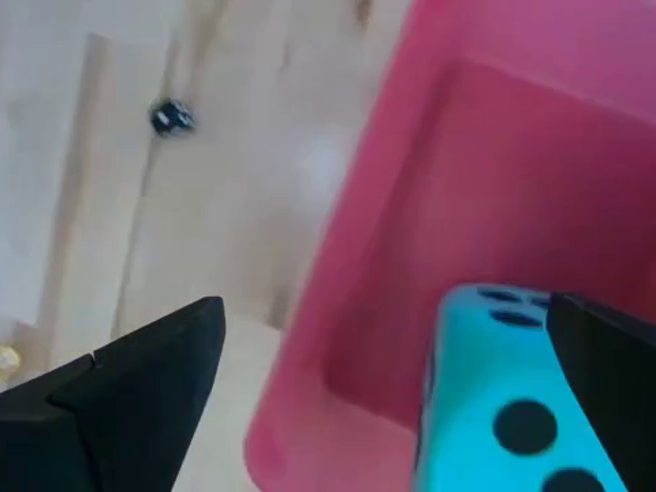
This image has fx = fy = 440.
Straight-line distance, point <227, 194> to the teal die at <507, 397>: 15.2 cm.
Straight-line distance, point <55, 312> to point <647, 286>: 28.7 cm.
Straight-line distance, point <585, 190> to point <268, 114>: 14.3 cm.
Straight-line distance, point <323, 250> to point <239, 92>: 8.3 cm.
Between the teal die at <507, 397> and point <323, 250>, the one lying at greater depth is point <323, 250>.
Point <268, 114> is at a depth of 20.7 cm.
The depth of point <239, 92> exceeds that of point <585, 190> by 2.7 cm.
